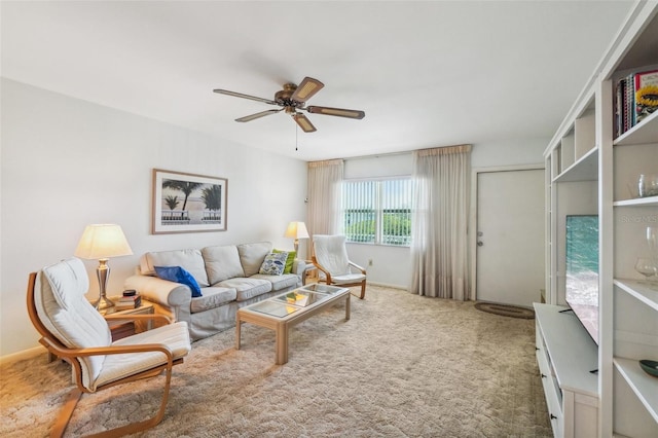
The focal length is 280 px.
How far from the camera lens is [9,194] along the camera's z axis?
2.42 metres

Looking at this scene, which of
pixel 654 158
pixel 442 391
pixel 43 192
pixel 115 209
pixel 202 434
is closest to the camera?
pixel 654 158

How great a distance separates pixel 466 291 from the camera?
4.32m

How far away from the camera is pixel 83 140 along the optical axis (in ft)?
9.34

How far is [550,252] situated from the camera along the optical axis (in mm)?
2832

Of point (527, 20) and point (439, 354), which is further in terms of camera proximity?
point (439, 354)

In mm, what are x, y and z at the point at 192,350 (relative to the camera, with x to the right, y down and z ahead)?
(-1296, 1247, 2654)

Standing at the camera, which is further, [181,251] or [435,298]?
[435,298]

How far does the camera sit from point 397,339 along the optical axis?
290cm

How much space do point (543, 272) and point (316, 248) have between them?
327cm

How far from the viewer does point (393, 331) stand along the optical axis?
122 inches

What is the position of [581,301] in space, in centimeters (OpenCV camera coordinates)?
(171, 56, 189)

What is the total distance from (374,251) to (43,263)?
442cm

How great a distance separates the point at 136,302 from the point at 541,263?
4961mm

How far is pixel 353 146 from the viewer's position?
4586 mm

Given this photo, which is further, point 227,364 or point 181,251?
point 181,251

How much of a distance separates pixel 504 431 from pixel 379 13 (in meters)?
2.56

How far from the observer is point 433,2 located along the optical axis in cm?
152

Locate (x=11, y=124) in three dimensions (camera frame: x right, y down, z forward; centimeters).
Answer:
(-276, -82, 243)

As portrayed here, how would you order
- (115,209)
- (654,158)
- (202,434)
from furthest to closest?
(115,209), (202,434), (654,158)

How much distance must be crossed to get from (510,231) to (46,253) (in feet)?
18.1

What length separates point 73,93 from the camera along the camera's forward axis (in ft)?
8.78

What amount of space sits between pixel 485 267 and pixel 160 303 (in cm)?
433
